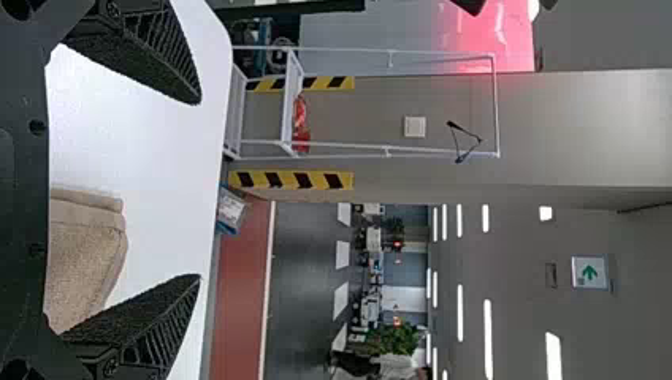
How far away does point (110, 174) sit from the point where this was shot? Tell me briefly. The camera is 0.29 m from point (110, 174).
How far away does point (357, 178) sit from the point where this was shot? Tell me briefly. The camera is 2.05 m from point (357, 178).
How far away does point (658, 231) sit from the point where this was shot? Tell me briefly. The camera is 2.14 m from point (658, 231).
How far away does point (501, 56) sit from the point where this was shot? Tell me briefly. The camera is 2.08 m from point (501, 56).
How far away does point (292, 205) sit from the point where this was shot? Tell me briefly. The camera is 3.72 m from point (292, 205).
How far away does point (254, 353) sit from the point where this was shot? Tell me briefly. The camera is 2.82 m from point (254, 353).
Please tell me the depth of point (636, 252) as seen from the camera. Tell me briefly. It's 2.33 m away.
